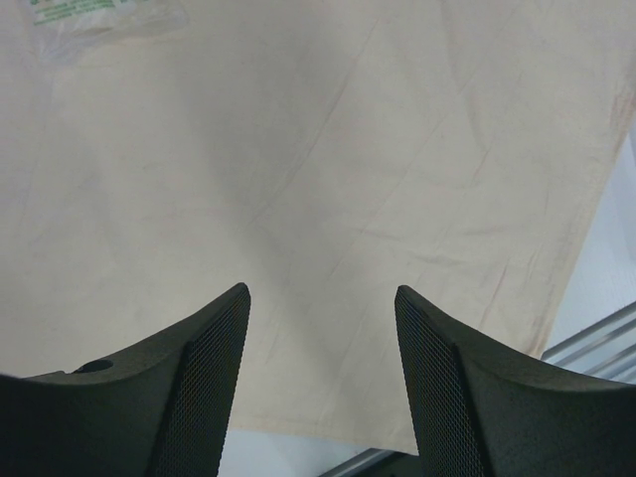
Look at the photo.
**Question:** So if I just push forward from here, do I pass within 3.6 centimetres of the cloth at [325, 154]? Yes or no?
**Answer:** No

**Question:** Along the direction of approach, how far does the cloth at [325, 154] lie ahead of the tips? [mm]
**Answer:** 173 millimetres

